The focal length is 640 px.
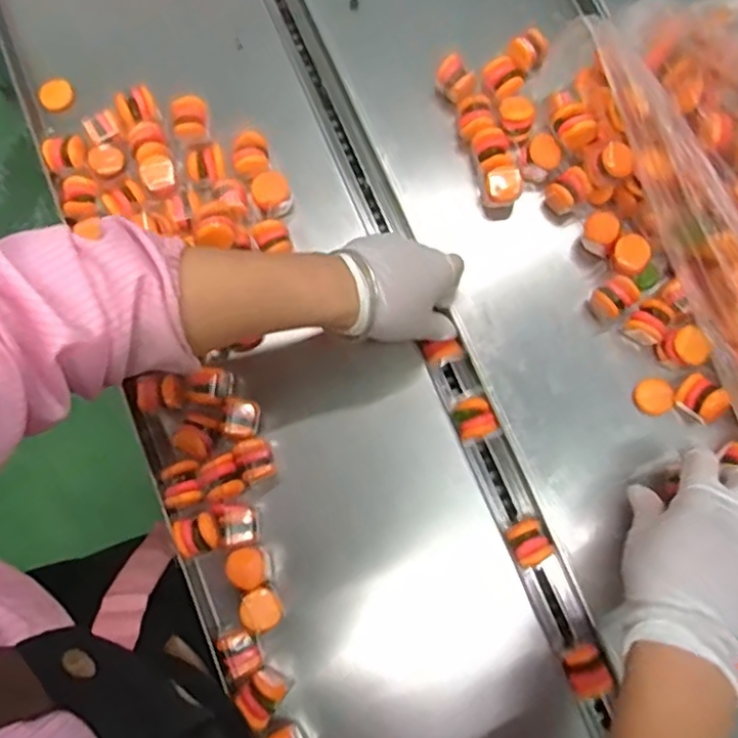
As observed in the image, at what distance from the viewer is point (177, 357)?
391mm

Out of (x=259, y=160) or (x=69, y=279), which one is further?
(x=259, y=160)

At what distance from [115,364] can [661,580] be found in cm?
34.6

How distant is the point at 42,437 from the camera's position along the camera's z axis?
1422mm

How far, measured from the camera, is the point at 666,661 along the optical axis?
0.348 metres

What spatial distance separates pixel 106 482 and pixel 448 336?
112.6cm

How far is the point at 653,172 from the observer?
475mm

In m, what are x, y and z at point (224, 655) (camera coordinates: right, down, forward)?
(-0.105, 0.209, 0.469)

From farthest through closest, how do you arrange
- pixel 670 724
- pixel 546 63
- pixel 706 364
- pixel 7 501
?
pixel 7 501
pixel 546 63
pixel 706 364
pixel 670 724

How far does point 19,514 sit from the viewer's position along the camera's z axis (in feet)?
4.487

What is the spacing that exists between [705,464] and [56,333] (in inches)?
15.72

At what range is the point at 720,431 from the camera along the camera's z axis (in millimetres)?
490

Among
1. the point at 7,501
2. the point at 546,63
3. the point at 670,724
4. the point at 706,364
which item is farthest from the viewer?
the point at 7,501

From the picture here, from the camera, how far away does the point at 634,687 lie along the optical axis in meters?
0.348

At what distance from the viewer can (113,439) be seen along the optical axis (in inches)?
55.82

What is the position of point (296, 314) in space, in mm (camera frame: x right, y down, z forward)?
(-47, -35, 410)

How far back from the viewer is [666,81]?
18.77 inches

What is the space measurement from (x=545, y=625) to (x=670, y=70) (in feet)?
1.449

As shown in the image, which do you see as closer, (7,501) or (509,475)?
(509,475)

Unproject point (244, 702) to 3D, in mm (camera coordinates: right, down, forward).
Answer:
(-89, 238, 460)

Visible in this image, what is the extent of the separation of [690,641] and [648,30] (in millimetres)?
429

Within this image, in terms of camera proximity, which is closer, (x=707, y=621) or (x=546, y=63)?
(x=707, y=621)

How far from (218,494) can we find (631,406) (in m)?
0.330
